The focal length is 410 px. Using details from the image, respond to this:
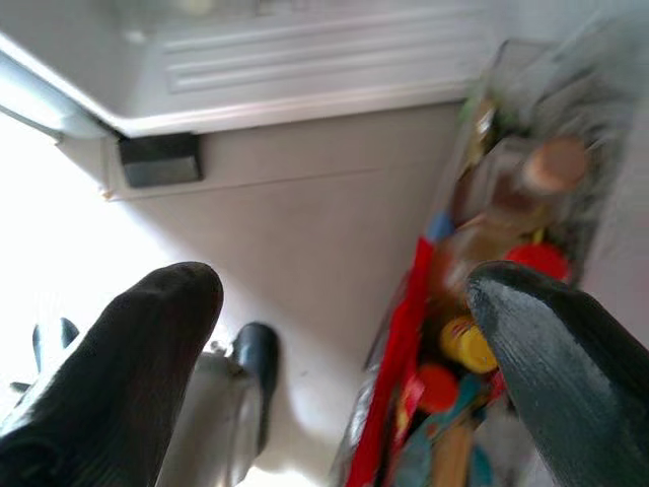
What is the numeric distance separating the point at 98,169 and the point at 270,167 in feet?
0.906

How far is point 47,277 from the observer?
0.649m

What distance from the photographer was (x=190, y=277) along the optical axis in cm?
8.9

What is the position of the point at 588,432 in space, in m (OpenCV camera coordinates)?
(0.043, 0.031, 0.065)

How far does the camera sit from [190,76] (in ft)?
1.829

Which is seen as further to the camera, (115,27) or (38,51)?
(115,27)

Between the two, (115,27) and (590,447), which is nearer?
(590,447)

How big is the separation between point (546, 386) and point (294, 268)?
0.571 meters

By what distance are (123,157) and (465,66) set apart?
0.512 m

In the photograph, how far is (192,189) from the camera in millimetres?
649

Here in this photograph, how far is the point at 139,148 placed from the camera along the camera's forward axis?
61.9 cm

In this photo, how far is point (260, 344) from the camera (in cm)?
61.4

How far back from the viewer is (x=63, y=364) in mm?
60

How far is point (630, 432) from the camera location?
0.059 m

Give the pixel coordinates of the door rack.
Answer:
(414, 315)

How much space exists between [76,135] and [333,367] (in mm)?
532

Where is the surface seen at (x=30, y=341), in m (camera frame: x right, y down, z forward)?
(-0.459, 0.160, 0.644)

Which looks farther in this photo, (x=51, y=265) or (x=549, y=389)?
(x=51, y=265)
